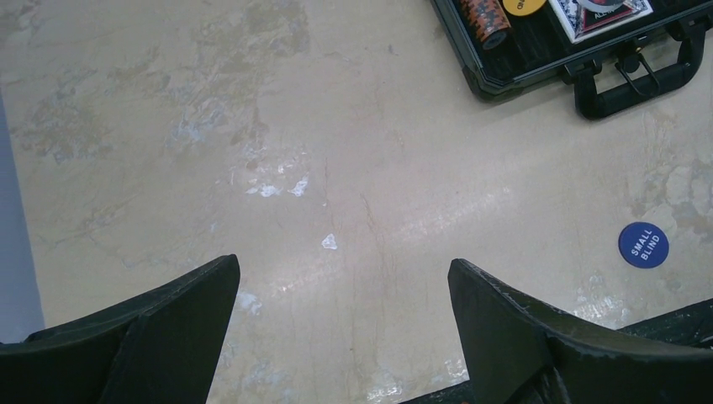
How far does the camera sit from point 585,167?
0.390m

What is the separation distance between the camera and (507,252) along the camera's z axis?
0.383 metres

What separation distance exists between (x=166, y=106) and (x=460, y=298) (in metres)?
0.436

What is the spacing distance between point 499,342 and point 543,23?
41.5 cm

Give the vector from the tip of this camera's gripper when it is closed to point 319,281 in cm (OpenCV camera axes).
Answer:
(-3.7, 6.0, 24.5)

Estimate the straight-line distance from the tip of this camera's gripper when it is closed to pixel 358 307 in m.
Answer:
0.253

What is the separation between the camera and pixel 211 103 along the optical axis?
432 millimetres

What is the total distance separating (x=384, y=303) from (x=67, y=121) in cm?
44.3

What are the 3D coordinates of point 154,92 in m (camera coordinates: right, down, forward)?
(-0.253, -0.136, 0.440)

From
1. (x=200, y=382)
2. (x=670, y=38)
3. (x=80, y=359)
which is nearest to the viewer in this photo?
(x=80, y=359)

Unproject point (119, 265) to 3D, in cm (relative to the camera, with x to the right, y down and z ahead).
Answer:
(-27.6, 7.1, 41.2)

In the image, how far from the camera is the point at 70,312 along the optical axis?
1.340 feet

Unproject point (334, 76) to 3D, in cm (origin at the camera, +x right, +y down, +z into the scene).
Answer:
(-3.1, -14.9, 42.6)

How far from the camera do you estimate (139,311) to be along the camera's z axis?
0.087 metres

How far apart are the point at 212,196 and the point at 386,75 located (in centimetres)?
24.5

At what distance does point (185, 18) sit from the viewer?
452 mm

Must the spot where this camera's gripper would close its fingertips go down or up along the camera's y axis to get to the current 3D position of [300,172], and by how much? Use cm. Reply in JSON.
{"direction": "up", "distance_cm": 6.0}

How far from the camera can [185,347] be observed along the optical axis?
0.103 meters

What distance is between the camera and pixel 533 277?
14.89 inches

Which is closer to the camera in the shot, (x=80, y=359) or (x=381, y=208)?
(x=80, y=359)

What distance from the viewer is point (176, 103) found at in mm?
435

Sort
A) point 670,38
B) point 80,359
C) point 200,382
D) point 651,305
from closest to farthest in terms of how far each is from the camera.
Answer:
point 80,359
point 200,382
point 651,305
point 670,38

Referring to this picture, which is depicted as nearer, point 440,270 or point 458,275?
point 458,275

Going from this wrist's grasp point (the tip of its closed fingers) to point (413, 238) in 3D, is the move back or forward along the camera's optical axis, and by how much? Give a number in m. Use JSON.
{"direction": "forward", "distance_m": 0.244}

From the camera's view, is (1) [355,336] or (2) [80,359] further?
(1) [355,336]

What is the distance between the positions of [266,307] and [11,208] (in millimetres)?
334

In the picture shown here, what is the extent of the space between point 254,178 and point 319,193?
7.7 cm
